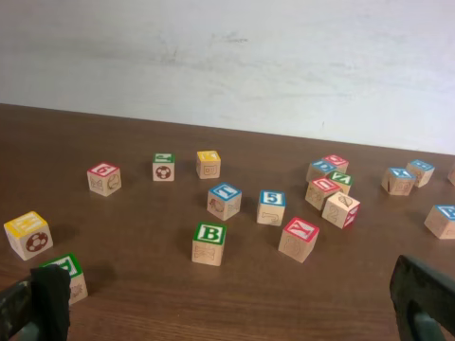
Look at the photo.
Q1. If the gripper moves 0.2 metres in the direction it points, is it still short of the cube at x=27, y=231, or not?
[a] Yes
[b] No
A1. b

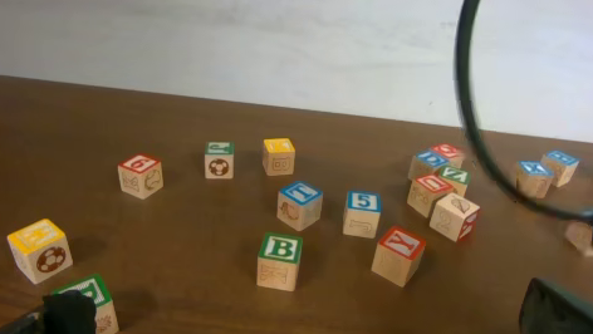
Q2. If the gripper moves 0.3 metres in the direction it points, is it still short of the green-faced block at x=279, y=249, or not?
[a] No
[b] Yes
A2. a

